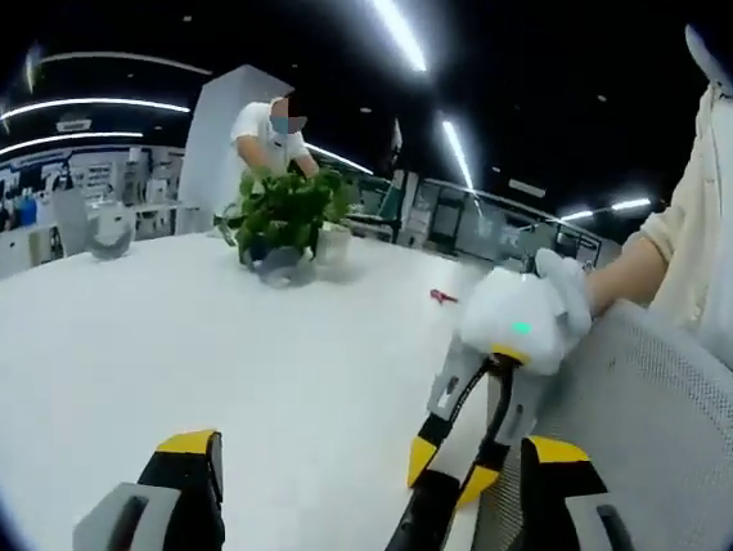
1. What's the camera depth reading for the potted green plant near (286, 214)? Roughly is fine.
66 centimetres
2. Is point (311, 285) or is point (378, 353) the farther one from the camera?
Point (311, 285)
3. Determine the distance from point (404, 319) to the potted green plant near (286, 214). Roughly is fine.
39 centimetres
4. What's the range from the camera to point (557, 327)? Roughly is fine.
13 centimetres
